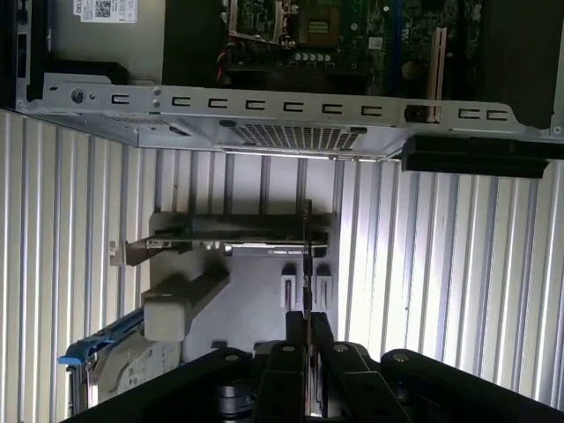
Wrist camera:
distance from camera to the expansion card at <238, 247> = 11.8 in
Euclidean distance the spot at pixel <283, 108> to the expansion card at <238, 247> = 5.4 in
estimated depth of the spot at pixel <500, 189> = 14.0 in
